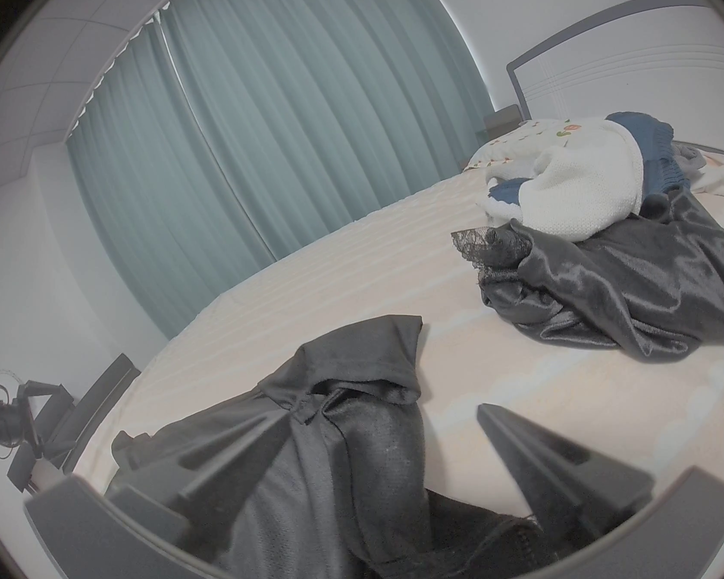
Which of these two is further from the camera: the point at (295, 230), the point at (288, 291)?
the point at (295, 230)

Which of these two is further from the camera: the point at (507, 349), the point at (300, 118)?
the point at (300, 118)

Which of these two is further from the camera: the point at (295, 276), the point at (366, 490)?
the point at (295, 276)

From the camera, how far is the point at (369, 489), in centimeters?
around 8.5 centimeters

What is the distance between the point at (507, 349) and the point at (369, 489), measured point to point, in centimeters?
around 11.7 centimeters

